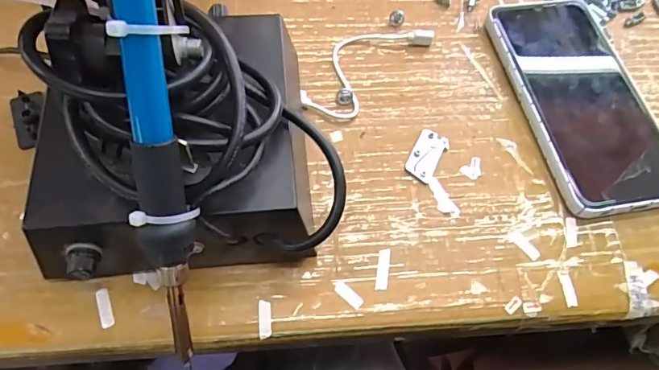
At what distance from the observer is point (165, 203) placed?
186 millimetres

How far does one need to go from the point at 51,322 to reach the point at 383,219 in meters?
0.182

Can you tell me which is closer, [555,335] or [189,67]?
[189,67]

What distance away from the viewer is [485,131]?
30.3 centimetres

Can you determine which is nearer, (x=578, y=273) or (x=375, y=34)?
(x=578, y=273)

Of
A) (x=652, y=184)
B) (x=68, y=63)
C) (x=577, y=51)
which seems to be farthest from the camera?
(x=577, y=51)

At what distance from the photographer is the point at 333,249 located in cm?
26.3

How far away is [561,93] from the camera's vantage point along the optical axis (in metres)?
0.306

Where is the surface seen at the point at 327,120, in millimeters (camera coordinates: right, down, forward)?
(-1, -41, 300)

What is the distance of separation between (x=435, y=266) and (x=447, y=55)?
158 mm

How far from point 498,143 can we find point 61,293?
26.6 cm

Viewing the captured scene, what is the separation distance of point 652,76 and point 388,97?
0.631 feet

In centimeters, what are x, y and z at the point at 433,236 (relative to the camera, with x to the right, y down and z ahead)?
(5.9, 2.9, 26.8)

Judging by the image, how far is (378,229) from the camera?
0.878 feet

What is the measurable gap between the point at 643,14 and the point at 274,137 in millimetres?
315

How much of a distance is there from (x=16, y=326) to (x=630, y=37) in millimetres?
438

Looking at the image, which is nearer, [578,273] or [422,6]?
[578,273]

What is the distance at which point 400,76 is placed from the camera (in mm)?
321

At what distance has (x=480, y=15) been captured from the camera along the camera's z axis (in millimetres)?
352

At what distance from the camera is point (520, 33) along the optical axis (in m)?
0.329

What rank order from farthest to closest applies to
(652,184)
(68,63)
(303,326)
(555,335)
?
(555,335)
(652,184)
(303,326)
(68,63)

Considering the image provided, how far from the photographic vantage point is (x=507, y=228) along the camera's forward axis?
0.894 feet

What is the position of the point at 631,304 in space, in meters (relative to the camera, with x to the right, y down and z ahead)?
(0.167, 0.066, 0.260)
